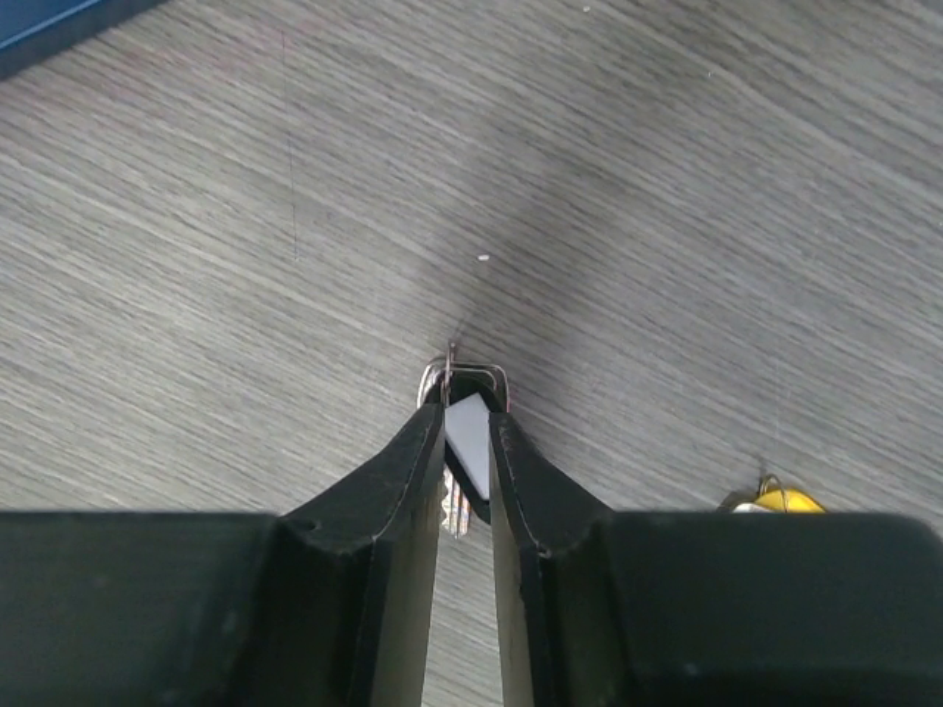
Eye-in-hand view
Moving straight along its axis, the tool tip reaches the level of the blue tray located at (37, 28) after 64 mm.
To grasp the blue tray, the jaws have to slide left.
